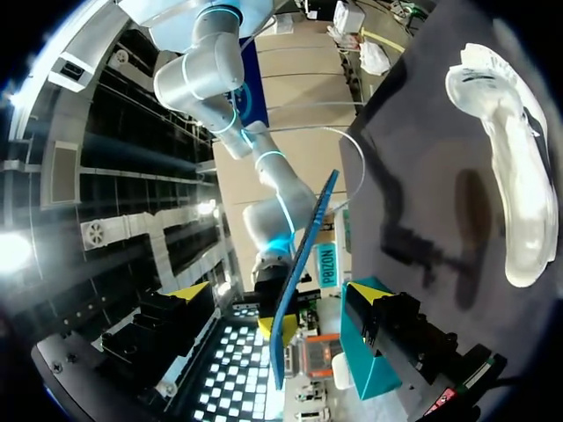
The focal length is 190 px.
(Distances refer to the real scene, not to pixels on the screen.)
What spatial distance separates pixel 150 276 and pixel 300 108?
5.269 meters

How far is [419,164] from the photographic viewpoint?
330 millimetres

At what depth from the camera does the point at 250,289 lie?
261.9 cm

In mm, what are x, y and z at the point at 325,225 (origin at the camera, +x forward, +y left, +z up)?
(1540, -388, -85)

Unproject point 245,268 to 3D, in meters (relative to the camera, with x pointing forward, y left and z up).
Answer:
(2.539, 0.484, -0.754)

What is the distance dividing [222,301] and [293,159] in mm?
7202

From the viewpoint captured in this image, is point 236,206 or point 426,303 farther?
point 236,206

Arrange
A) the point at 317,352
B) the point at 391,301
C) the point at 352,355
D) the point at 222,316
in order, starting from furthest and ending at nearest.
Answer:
1. the point at 222,316
2. the point at 317,352
3. the point at 352,355
4. the point at 391,301

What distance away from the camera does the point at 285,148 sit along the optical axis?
205.6 centimetres

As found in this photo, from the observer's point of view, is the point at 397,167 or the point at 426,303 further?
the point at 397,167

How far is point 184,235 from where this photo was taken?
5.689 m

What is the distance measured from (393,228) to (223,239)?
7307 millimetres

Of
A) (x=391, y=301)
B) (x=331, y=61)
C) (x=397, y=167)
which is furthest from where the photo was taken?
(x=331, y=61)

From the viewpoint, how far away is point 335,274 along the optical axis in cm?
157.1

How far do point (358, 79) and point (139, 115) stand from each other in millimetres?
5662

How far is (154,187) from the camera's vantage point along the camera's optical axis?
15.008 ft

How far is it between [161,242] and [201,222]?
2113mm

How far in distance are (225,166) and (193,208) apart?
4.915 meters

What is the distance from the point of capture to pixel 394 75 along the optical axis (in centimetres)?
30.2

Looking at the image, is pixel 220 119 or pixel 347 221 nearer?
pixel 220 119

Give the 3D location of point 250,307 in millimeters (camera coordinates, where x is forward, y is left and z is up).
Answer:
(257, 45, -140)

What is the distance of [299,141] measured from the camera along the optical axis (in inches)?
80.11

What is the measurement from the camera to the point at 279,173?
19.06 inches
